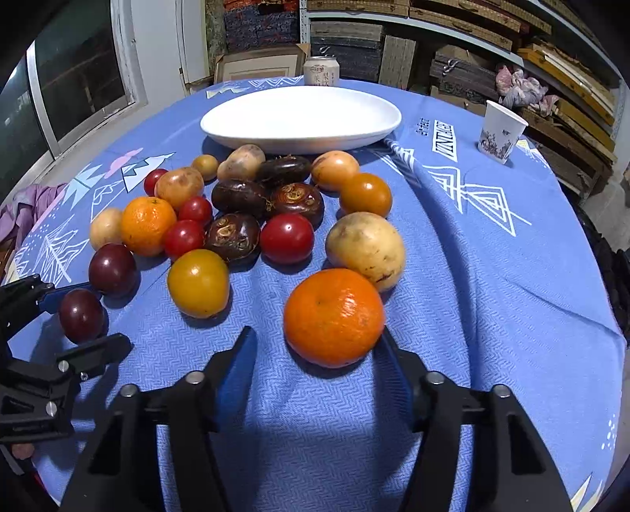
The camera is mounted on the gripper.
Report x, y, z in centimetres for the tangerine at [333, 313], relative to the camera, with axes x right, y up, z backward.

(0.7, -1.8, -9.5)

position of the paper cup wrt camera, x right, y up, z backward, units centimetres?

(25.5, 19.0, -21.7)

